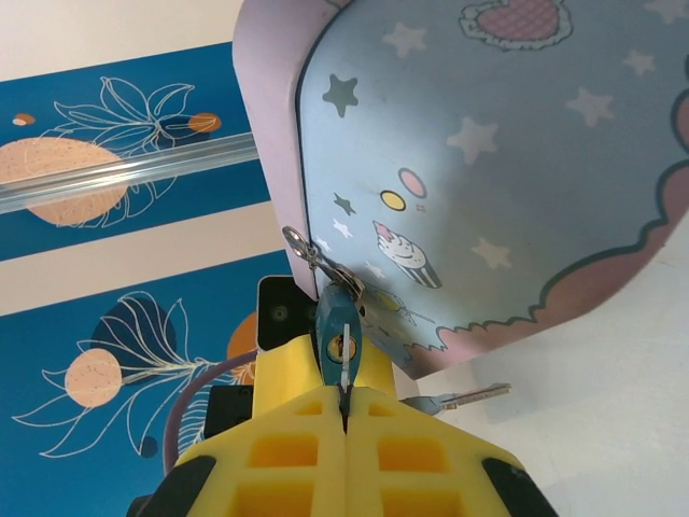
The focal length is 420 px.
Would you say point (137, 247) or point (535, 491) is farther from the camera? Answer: Point (137, 247).
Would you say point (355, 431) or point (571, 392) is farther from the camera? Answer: Point (571, 392).
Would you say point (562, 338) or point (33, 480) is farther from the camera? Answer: Point (33, 480).
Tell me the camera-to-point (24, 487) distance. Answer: 722 millimeters.
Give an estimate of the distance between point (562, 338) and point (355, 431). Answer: 224 millimeters.
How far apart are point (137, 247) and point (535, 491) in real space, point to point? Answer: 890 millimeters.
